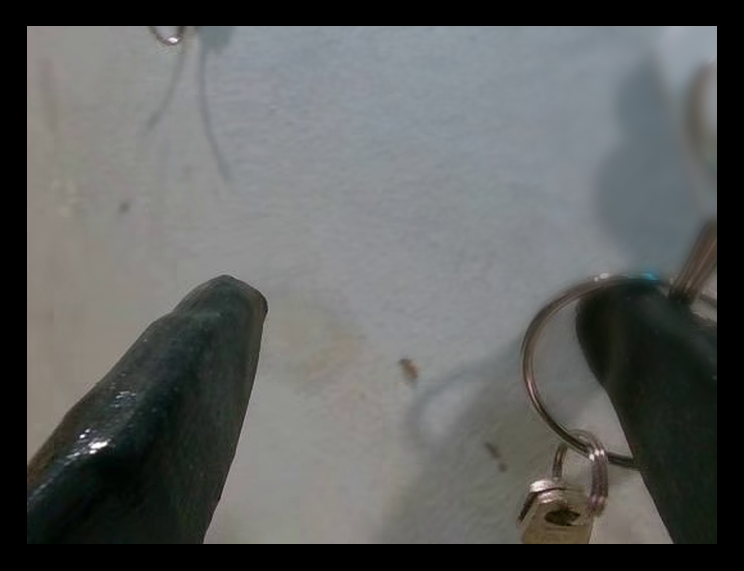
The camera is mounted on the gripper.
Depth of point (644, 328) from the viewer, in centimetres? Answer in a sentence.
Point (644, 328) is at a depth of 8.1 cm.
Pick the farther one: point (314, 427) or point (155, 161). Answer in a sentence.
For point (314, 427) versus point (155, 161), the deeper object is point (155, 161).
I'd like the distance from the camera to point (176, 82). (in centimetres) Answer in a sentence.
Point (176, 82) lies at roughly 23.8 cm from the camera.
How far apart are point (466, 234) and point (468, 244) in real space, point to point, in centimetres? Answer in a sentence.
Measured point to point, point (466, 234) and point (468, 244) are 0.3 cm apart.
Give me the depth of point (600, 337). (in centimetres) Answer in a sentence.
The range from the camera to point (600, 337) is 9.7 cm.
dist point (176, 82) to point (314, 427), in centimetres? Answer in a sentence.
A straight line from point (176, 82) to point (314, 427) would be 16.8 cm long.
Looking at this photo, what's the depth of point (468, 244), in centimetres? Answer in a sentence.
The picture puts point (468, 244) at a depth of 13.7 cm.
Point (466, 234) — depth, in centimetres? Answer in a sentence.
From where the picture was taken, point (466, 234) is about 13.7 cm away.
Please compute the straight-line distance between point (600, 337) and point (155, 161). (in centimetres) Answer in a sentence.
Point (155, 161) lies at a distance from point (600, 337) of about 24.0 cm.
